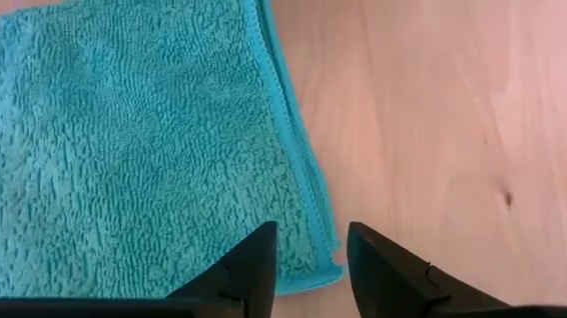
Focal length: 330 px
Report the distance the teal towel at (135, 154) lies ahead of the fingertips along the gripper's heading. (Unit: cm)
3.6 cm
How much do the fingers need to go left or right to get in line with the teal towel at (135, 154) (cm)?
left by 7.2 cm
